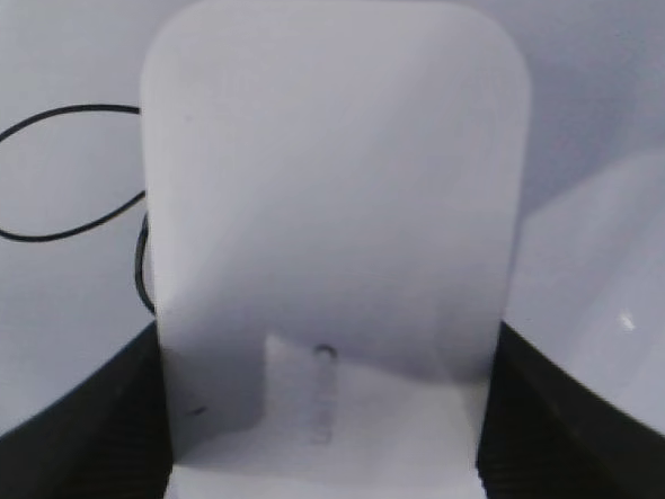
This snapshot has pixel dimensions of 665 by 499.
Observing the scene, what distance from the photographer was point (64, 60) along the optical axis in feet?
0.518

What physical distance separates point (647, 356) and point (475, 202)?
0.410 feet

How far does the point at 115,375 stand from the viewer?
9.1 cm

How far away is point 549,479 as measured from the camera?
0.081 m

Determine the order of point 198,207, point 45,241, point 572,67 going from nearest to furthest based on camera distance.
point 198,207 < point 572,67 < point 45,241

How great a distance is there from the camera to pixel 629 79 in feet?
0.508

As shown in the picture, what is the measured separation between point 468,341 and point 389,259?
0.071 feet

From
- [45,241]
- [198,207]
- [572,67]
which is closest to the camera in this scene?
[198,207]

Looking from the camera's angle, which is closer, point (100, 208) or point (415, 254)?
point (415, 254)

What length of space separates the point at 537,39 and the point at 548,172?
0.037 meters

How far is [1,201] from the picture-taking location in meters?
0.171

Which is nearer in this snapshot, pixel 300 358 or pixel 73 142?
pixel 300 358

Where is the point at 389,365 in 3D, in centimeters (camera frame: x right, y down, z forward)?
(1.0, 2.1, 10.0)

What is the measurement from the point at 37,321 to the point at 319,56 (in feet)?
0.487

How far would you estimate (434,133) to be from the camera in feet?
0.280

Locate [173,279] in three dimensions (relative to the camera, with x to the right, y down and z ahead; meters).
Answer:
(-0.027, 0.005, 0.094)

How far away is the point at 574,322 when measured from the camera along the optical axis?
0.577ft

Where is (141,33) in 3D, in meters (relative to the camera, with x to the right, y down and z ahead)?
(-0.054, -0.061, 0.155)

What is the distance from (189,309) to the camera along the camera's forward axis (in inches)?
3.78

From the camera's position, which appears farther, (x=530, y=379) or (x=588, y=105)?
(x=588, y=105)

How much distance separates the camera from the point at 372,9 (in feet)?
0.263

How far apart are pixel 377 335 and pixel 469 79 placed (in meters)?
0.045
